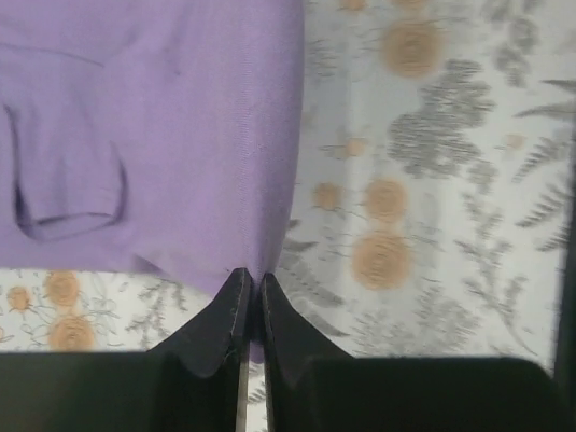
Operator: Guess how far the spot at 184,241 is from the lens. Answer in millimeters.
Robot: 279 mm
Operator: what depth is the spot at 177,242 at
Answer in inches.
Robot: 11.2 in
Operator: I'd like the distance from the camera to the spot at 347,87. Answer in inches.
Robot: 11.8 in
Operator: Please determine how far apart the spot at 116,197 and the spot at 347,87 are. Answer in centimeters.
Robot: 18.2 cm
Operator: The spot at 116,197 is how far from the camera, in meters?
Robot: 0.299 m
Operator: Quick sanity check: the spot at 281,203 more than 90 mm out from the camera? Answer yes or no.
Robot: Yes
